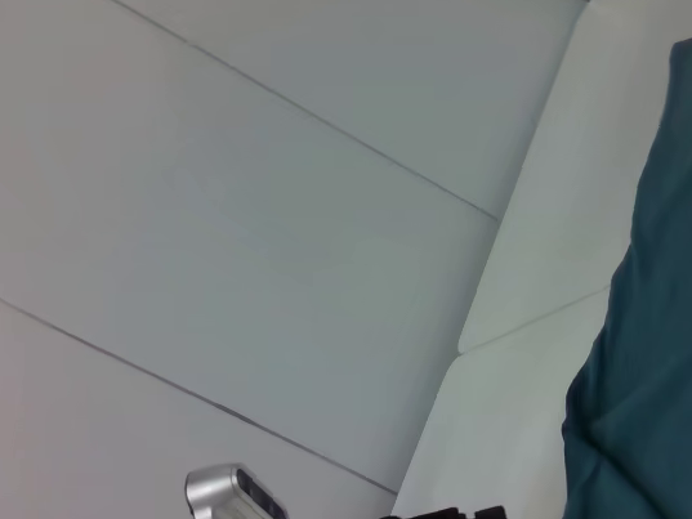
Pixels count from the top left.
Query: How far does the point at column 66, row 170 lie from the point of view of this shot (cm)? Answer in JSON.
Result: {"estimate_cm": 93.4}
Query: In terms of distance from the camera, by what margin does the point at column 614, row 14 exceed the point at column 669, row 125 (cm)? Answer in JSON.
Result: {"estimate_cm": 34.8}
Query: Determine the distance from the point at column 436, row 211 to the point at column 410, row 129. In cm, please. Answer in JSON.
Result: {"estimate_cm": 12.1}
Query: Checking: how far is the point at column 369, row 160 from my camera right now (cm)? Answer in JSON.
Result: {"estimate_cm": 105.6}
